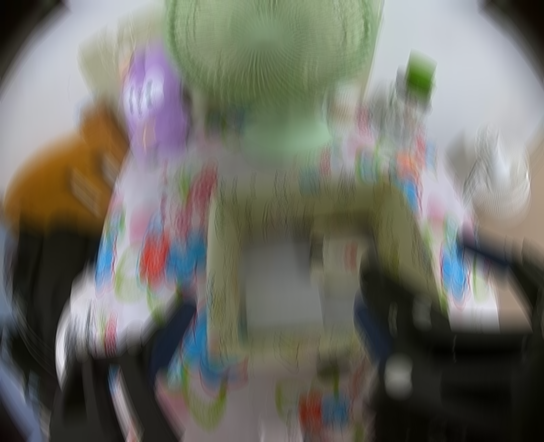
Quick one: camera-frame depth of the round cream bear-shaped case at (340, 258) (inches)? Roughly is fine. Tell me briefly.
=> I'd estimate 9 in.
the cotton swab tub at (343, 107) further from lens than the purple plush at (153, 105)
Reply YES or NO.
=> YES.
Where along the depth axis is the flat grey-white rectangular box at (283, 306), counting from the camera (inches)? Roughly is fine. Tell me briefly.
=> About 8 in from the camera.
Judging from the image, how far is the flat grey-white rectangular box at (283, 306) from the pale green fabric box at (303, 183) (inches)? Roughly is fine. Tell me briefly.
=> ~5 in
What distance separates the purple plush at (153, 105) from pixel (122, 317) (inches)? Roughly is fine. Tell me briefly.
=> That's roughly 13 in.
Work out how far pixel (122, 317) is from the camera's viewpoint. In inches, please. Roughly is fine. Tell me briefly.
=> About 9 in from the camera.
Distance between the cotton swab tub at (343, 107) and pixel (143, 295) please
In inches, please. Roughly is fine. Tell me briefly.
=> Approximately 18 in.
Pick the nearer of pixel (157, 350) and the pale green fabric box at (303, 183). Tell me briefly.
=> I'd say pixel (157, 350).
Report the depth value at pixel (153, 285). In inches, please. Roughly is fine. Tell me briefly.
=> Around 10 in.
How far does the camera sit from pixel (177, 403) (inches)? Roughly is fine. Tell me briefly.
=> Depth: 7 in.
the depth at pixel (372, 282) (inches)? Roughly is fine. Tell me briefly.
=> I'd say 4 in.
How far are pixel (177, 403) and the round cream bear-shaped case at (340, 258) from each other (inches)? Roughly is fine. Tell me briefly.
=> Somewhere around 11 in.
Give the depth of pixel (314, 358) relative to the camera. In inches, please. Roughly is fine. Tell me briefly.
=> Estimated at 5 in.
